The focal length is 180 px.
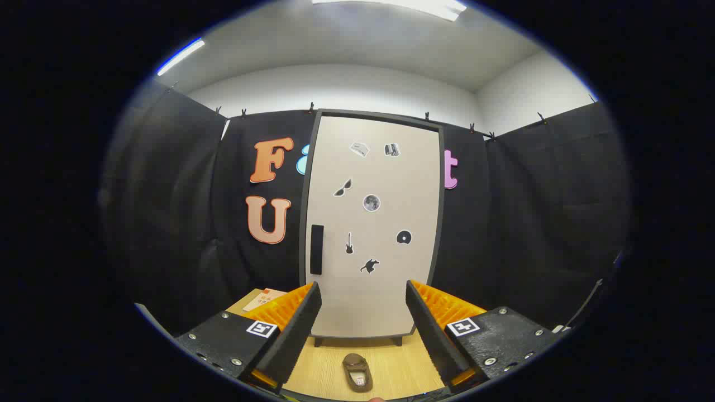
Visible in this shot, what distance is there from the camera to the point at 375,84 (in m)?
1.202

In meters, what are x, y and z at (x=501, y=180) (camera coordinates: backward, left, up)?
(-0.891, -0.864, 0.198)

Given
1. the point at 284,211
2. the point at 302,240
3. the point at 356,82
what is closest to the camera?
the point at 302,240

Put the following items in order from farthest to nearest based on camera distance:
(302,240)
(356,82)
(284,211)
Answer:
(356,82)
(284,211)
(302,240)

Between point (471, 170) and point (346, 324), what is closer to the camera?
point (346, 324)

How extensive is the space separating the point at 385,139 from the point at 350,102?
1.010m

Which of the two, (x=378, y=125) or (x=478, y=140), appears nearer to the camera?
(x=378, y=125)

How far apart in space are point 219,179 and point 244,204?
11.80 inches

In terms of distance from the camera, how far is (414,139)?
1.531 ft

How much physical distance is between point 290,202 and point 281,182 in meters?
0.144

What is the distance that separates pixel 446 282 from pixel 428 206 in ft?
2.896

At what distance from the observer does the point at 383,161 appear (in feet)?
1.507

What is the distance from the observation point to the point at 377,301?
0.459 meters

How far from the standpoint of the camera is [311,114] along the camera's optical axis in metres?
0.998

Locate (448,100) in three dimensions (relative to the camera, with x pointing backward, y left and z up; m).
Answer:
(-1.256, -0.782, 1.134)

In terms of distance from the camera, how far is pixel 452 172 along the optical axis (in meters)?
1.034

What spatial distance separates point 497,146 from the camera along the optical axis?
0.886 meters

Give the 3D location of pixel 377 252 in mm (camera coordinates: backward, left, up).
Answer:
(-457, -39, -131)

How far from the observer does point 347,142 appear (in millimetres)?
452

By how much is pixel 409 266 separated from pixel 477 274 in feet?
2.926

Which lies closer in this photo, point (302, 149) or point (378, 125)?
point (378, 125)

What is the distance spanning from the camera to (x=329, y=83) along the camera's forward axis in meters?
1.151

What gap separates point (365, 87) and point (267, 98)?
80.9cm
